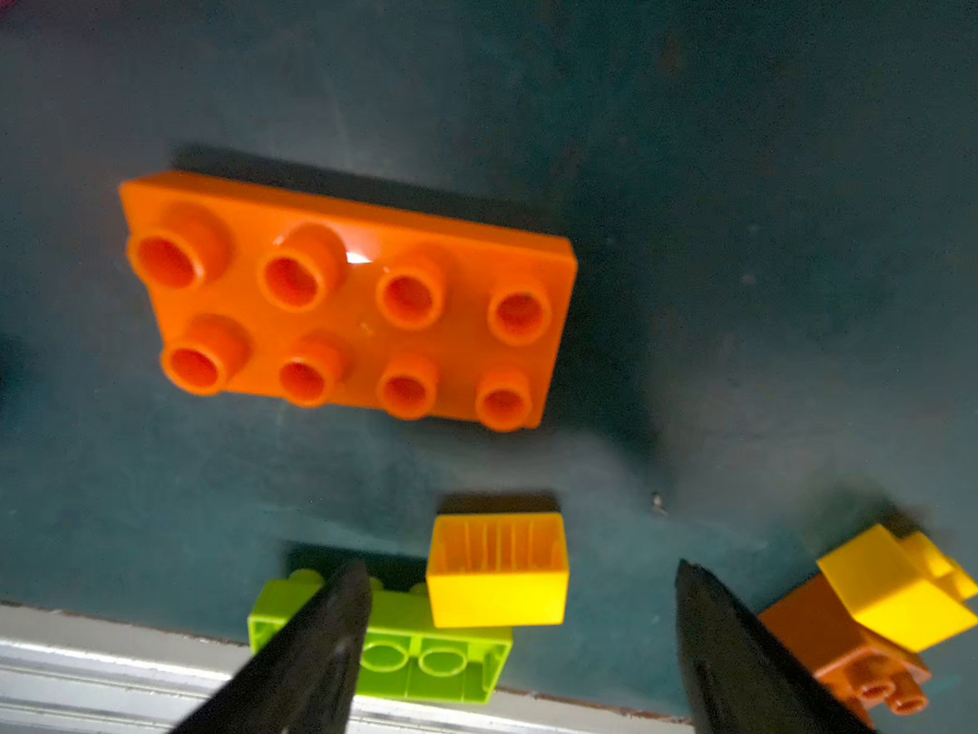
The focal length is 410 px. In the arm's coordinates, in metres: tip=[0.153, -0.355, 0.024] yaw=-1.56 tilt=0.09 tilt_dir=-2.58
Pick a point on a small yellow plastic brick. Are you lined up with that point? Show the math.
Small yellow plastic brick: pixel (497, 575)
Going straight down, the gripper lands at: (525, 588)
Offset right in the image ≈ -0.006 m
Offset up in the image ≈ 0.011 m
Image right, in the arm's axes = (cos(yaw), sin(yaw)) = (cos(-1.56), sin(-1.56)) = (0.011, -1.000)
Image up, in the arm's axes = (-sin(yaw), cos(yaw)) = (1.000, 0.011)
Move = offset right × image right + offset up × image up = -0.006 × (0.011, -1.000) + 0.011 × (1.000, 0.011) = (0.011, 0.006) m
Goal = tip + move = (0.153, -0.355) + (0.011, 0.006) = (0.164, -0.349) m
Distance to move = √(0.011² + 0.006²) = 0.013 m
Lined up (within 0.02 m)? 0.013 < 0.02, so yes
